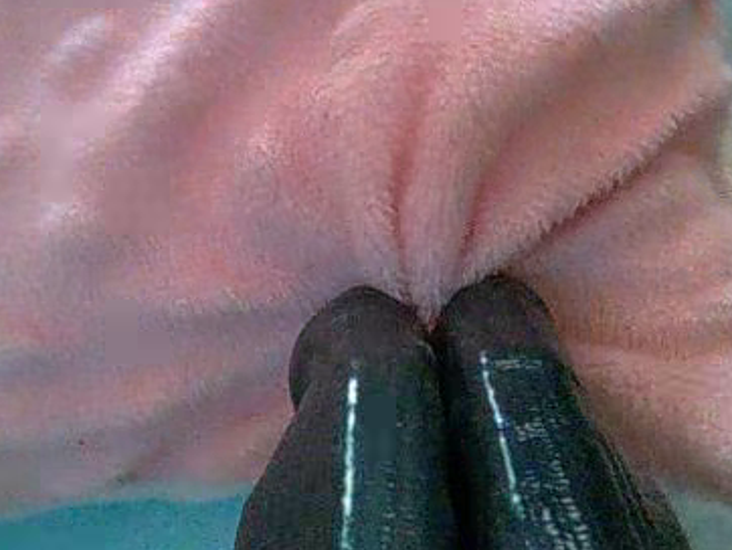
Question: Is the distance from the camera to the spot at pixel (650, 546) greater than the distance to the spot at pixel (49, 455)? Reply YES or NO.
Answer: NO

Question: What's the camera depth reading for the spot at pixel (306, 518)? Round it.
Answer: Roughly 6 centimetres from the viewpoint.

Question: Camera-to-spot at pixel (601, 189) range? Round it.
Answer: Estimated at 10 centimetres.

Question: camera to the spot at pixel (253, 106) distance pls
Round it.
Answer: 11 centimetres, roughly.

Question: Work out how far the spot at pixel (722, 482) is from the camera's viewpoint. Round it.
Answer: It's 10 centimetres away.

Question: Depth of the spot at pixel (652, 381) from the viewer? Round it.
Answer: Somewhere near 10 centimetres.

